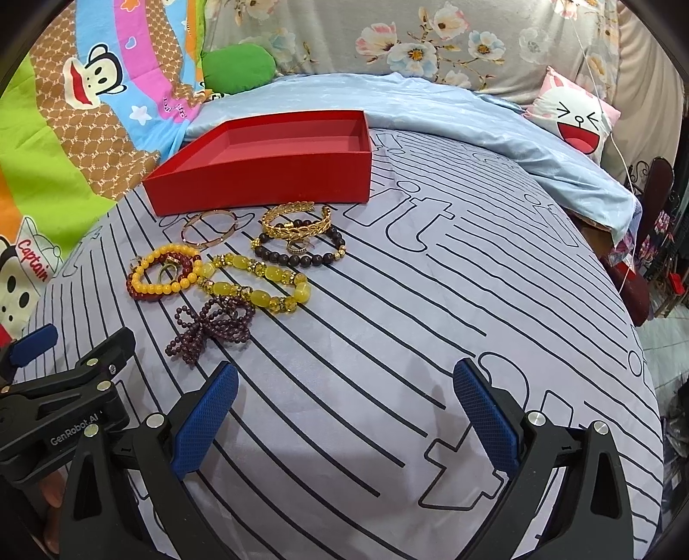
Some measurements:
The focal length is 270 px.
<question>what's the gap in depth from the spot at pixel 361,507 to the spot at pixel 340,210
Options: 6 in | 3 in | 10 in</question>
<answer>6 in</answer>
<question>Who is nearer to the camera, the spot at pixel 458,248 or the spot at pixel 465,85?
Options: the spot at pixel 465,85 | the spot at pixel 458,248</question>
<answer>the spot at pixel 458,248</answer>
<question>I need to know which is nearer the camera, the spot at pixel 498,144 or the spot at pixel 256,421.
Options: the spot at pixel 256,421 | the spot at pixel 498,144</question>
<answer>the spot at pixel 256,421</answer>
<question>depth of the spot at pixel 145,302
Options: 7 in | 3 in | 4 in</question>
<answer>7 in</answer>
